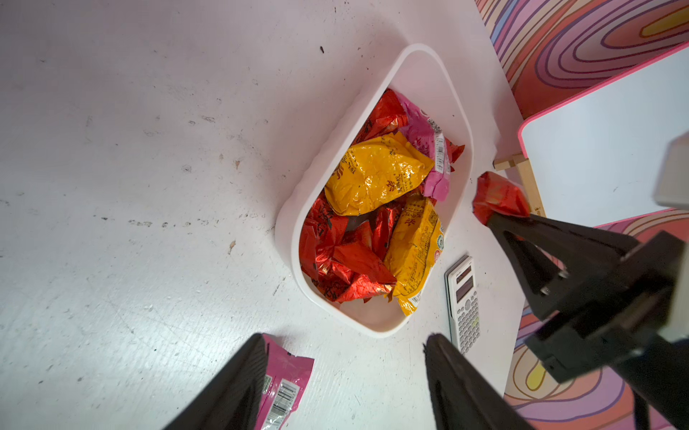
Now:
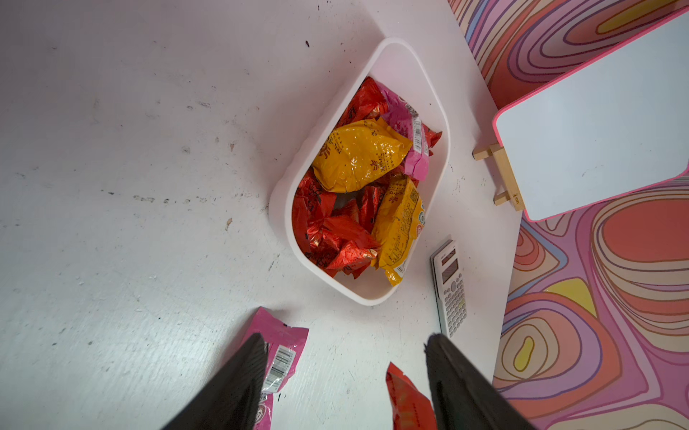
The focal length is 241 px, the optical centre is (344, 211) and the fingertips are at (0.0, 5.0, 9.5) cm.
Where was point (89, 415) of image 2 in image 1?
out of view
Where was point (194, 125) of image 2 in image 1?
[196, 142]
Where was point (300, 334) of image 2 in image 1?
[305, 366]
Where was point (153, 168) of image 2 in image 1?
[150, 190]
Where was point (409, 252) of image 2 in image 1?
[425, 281]
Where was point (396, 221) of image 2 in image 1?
[412, 248]
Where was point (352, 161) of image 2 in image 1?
[367, 180]
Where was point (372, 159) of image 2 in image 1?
[389, 179]
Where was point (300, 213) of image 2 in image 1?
[308, 239]
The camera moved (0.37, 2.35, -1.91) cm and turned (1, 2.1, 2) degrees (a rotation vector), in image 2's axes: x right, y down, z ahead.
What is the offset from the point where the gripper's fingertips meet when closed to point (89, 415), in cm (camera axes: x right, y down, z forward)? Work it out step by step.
In image 1: out of view, so can't triangulate
Depth by eye ≈ 16.2 cm
Right of the camera ≈ -17.2 cm
Down from the camera ≈ 12.9 cm
From the fingertips = (right, down, depth) - fingertips = (-17.2, 12.9, 16.2) - (0.0, 5.0, 9.5) = (-17.2, 7.9, 6.7) cm
Would the fingertips close on that exact spot? no
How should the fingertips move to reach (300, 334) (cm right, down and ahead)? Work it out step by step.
In image 1: (305, 366)
Lens distortion: small
Without the rotation = (305, 366) rotated by (-1, -2.1, -2) degrees = (301, 374)
Shift in y = 374 - 334 = 40 px
Pixels from centre = 374 - 211 = 163 px
Depth = (focal length × move down - pixels from centre × move ahead) / shift = (241 × 2.35 - 163 × (-1.91)) / 40 = (566.35 - (-311.33)) / 40 = 877.68 / 40 = 21.9 cm
Right of the camera ≈ -4.0 cm
Down from the camera ≈ 10.5 cm
From the fingertips = (right, down, depth) - fingertips = (-4.0, 10.5, 21.9) - (0.0, 5.0, 9.5) = (-4.0, 5.5, 12.4) cm
Would the fingertips close on that exact spot? no
